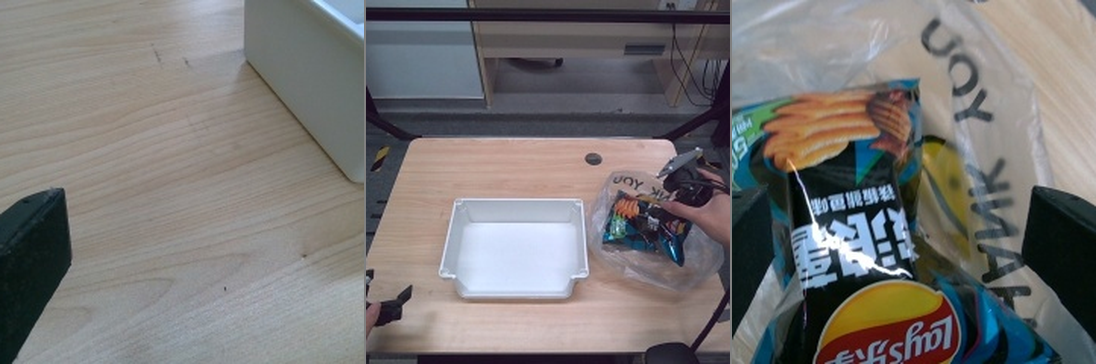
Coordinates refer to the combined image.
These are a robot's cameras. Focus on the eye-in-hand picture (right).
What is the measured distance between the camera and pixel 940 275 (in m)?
0.144

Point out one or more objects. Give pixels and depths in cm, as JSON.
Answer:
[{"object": "chip bag", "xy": [852, 228], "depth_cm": 12.5}]

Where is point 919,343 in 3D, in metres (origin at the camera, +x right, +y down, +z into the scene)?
(0.002, 0.063, 0.129)

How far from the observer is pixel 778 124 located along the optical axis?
14.7 centimetres

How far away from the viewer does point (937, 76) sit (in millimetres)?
231

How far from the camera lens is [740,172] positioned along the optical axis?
0.148m

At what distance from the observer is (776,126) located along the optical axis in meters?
0.147

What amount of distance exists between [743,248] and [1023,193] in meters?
0.169

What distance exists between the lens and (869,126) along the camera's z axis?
15.8 centimetres

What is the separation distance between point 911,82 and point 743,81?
4.16 inches

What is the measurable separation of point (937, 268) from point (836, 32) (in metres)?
0.147

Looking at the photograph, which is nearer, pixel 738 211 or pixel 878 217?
pixel 738 211

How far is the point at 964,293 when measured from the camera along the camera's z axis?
14.7 centimetres

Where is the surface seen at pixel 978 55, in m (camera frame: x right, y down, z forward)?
(0.038, -0.077, 0.206)

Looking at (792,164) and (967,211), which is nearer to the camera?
(792,164)

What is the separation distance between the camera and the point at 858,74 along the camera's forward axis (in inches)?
8.48

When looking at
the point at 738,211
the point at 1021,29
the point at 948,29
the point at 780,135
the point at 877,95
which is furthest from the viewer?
the point at 1021,29

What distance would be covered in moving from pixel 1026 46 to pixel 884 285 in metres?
0.281
